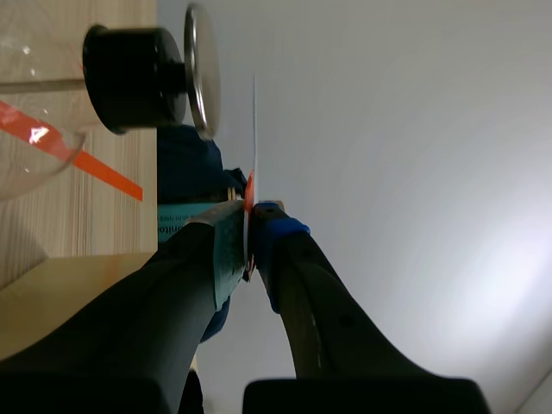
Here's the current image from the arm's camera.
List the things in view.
Black gripper fingers, thin held item, black cylinder with shiny disc, clear object, orange strip, dark blue fabric, wooden surface, pale wall

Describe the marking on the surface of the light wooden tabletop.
Fine wood grain lines

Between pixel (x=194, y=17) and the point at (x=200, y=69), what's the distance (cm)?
1.7 cm

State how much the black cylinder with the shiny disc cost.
Can't tell from the photo

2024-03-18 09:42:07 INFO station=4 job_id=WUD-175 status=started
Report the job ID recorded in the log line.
The job ID is WUD-175.

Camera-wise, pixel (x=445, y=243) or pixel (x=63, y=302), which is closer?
pixel (x=63, y=302)

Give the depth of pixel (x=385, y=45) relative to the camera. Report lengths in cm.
92.1 cm

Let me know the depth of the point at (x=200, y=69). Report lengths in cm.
11.8 cm

